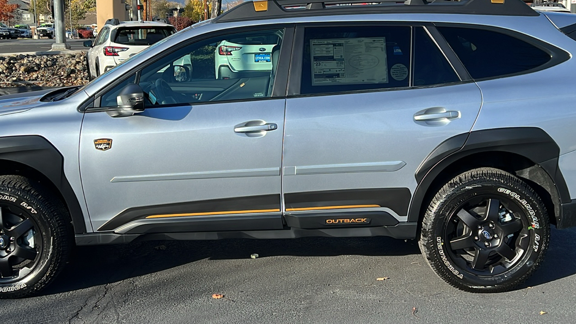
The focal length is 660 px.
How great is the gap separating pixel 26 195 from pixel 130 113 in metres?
0.80

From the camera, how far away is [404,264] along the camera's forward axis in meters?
4.65

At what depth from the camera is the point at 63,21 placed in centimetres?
2148

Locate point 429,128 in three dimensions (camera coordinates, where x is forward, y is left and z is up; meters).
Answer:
(3.93, -0.84, 0.20)

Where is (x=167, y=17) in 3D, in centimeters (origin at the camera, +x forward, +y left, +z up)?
(3826, 711, 854)

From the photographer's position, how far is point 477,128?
394cm

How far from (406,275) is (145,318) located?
1739 millimetres

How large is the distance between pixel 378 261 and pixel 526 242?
1.04 meters

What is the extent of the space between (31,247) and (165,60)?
56.3 inches

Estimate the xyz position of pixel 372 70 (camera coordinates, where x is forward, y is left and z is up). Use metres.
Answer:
(4.07, -0.52, 0.57)

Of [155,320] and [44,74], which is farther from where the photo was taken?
[44,74]

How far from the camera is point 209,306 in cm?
399

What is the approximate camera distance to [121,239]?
13.3ft

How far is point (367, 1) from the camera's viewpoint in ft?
14.3

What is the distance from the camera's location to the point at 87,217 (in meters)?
3.99

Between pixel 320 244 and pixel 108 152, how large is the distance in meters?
1.89

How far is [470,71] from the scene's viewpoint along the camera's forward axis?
4081 millimetres

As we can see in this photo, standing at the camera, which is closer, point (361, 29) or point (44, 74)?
point (361, 29)

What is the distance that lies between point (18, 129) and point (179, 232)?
115 centimetres

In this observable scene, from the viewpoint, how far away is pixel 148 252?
4897mm

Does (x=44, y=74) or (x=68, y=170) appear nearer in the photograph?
(x=68, y=170)
